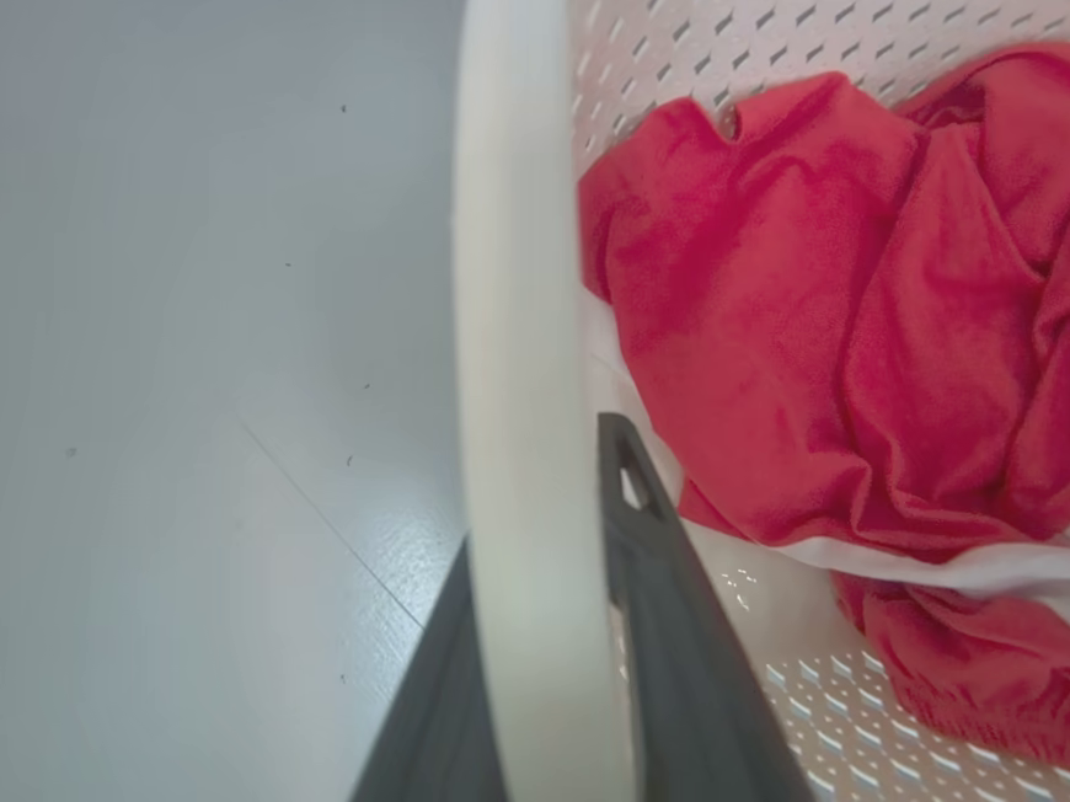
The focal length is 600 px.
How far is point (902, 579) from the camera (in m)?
0.16
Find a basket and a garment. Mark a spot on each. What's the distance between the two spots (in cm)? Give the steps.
Basket: pixel (723, 4), depth ≈ 15.0 cm
Garment: pixel (948, 289), depth ≈ 17.5 cm
Offset in the image plane ≈ 10.0 cm
Depth offset = 17.5 - 15.0 = 2.5 cm
Distance = √(offset in the image plane² + depth offset²) = √(10.0² + 2.5²) = 10.3 cm
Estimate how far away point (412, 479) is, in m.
0.20
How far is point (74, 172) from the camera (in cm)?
18.3
